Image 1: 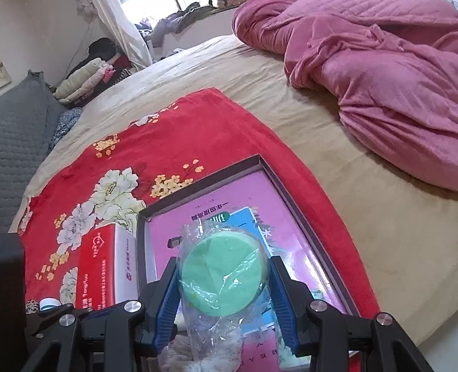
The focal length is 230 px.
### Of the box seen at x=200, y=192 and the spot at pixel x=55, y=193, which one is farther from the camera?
The farther one is the spot at pixel x=55, y=193.

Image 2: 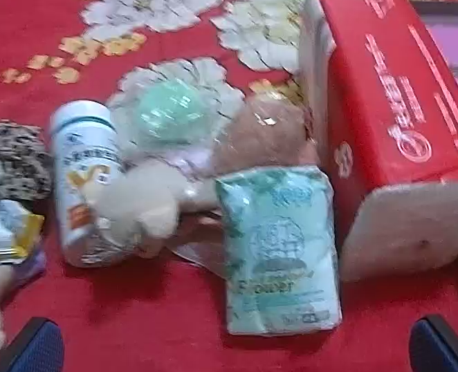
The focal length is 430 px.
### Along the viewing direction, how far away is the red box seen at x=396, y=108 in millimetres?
It's about 185 mm away.

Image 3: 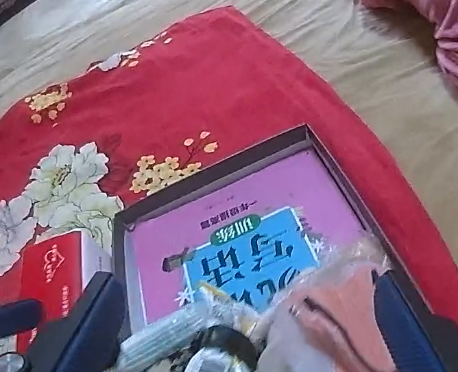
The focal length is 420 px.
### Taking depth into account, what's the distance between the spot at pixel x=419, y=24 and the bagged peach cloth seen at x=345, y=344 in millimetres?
The distance is about 482 mm.

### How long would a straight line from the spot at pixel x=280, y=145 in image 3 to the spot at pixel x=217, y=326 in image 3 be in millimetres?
~218 mm

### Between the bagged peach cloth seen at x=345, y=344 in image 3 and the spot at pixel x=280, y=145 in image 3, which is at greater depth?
Farther: the spot at pixel x=280, y=145 in image 3

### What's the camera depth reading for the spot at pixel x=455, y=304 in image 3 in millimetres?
It's about 266 mm away.

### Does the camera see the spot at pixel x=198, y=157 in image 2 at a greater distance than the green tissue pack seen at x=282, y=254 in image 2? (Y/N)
Y

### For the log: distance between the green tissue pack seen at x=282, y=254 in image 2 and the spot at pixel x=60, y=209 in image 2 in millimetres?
143 mm

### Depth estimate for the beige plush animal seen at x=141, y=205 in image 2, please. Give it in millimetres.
About 206 mm.

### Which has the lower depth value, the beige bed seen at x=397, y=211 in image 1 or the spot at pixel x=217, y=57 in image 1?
Looks like the beige bed seen at x=397, y=211 in image 1.

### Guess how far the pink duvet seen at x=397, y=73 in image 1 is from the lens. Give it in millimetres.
Maybe 251 mm.

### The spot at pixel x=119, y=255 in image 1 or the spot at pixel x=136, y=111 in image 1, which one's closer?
The spot at pixel x=119, y=255 in image 1 is the nearer one.

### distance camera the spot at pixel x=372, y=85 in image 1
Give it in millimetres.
Looks like 284 mm.

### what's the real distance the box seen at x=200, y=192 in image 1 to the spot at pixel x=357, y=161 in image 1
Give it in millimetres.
About 262 mm, straight-line.

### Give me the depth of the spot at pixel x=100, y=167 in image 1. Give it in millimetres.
About 593 mm from the camera.

